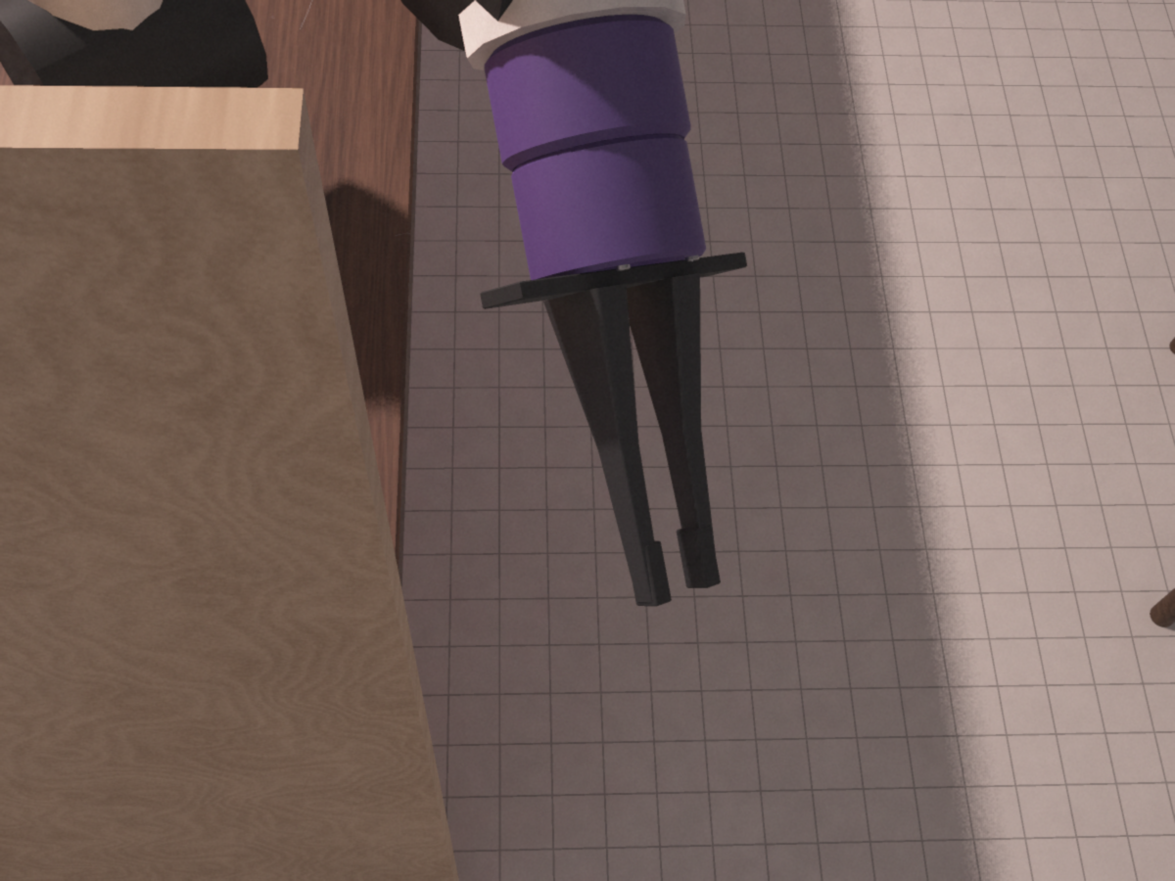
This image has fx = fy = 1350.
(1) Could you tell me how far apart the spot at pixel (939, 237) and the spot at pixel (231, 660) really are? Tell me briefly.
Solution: approx 1354 mm
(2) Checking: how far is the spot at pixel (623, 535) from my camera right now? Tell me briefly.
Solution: 483 mm or so.
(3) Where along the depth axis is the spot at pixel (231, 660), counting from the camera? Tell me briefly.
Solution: 665 mm, roughly.
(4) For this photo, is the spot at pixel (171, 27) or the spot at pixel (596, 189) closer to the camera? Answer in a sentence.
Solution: Pretty sure it's the spot at pixel (596, 189).
